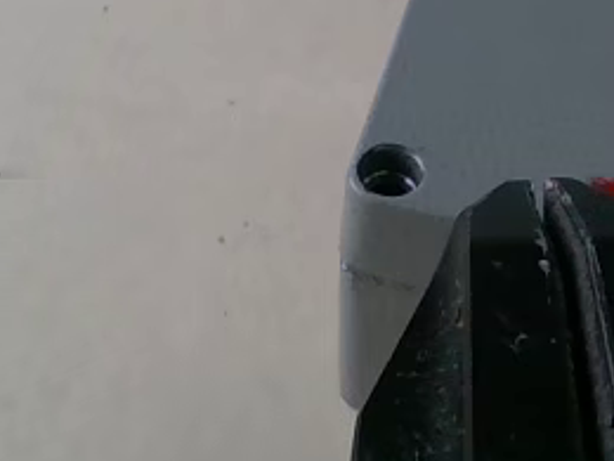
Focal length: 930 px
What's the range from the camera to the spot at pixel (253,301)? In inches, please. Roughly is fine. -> It's about 6 in away.
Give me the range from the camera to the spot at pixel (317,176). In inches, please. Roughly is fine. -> Approximately 7 in.
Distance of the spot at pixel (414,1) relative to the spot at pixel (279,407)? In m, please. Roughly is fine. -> It's about 0.07 m.
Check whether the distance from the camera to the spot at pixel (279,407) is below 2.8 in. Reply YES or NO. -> NO
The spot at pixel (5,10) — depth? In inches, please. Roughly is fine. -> It's 8 in away.
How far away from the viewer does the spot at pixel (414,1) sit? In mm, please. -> The camera is 123 mm from the spot at pixel (414,1).
